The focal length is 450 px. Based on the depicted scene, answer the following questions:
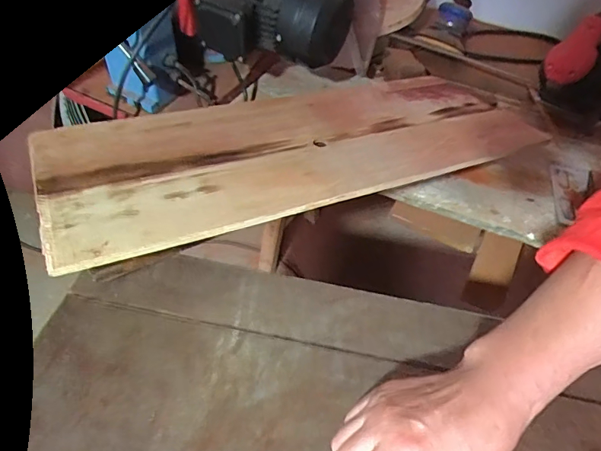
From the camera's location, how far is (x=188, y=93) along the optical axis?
733mm

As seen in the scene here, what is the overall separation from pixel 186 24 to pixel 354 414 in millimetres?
614

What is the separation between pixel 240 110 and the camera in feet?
1.997

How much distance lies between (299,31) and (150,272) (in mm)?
439

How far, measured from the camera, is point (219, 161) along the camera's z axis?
50.8 centimetres

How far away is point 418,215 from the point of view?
0.805m

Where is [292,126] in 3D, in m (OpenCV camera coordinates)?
(-0.011, -0.131, 0.589)

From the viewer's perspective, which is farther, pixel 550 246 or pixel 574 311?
pixel 550 246

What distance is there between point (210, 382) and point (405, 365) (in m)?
0.171

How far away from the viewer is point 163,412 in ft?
1.176

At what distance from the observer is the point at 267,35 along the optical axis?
663 millimetres

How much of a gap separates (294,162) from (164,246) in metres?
0.185

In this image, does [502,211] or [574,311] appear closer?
[574,311]

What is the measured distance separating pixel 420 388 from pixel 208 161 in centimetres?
32.3

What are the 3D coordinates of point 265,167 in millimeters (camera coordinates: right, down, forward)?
(-40, -65, 505)

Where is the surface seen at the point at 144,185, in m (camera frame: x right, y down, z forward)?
(-0.160, -0.041, 0.458)

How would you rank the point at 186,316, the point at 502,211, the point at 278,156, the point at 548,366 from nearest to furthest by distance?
the point at 548,366 < the point at 186,316 < the point at 278,156 < the point at 502,211

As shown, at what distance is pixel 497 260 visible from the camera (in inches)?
29.65

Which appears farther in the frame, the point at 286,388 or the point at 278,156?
the point at 278,156

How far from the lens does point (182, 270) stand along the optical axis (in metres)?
0.450

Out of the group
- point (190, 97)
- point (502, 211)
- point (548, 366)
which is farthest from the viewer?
point (190, 97)

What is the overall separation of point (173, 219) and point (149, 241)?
0.110 ft

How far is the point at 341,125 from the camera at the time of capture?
0.600 meters
